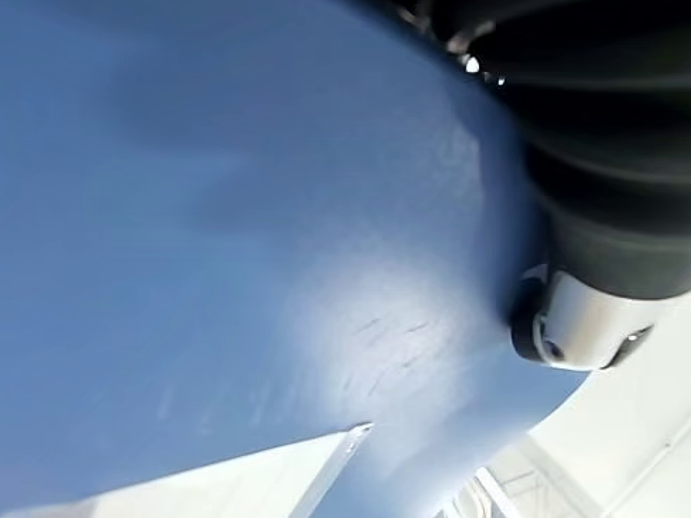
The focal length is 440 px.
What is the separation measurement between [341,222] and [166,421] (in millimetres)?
46

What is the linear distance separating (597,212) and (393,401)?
0.196 feet

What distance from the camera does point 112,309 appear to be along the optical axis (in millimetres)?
65

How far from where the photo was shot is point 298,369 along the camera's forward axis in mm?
84

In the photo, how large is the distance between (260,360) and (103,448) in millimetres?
29

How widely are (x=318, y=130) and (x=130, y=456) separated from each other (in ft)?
0.214

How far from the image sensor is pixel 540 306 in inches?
3.84

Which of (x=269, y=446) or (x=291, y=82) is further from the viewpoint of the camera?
(x=269, y=446)

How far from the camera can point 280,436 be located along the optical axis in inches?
3.67

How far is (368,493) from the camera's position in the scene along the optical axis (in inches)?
4.85

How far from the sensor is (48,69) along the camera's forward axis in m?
0.050

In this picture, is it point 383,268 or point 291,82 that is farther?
point 383,268

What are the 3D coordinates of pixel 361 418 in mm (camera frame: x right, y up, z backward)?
(4, -37, -100)

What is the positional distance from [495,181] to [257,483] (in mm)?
83

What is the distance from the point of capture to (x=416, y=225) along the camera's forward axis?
77mm

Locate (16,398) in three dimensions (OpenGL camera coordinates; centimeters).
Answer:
(-4.6, -2.0, -6.7)

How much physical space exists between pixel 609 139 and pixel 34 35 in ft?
0.222

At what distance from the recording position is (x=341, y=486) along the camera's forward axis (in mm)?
115

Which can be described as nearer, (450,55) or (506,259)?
(450,55)

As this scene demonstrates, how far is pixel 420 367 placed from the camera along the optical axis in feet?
0.321

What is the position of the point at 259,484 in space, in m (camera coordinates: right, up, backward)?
(-0.019, -0.051, -0.101)
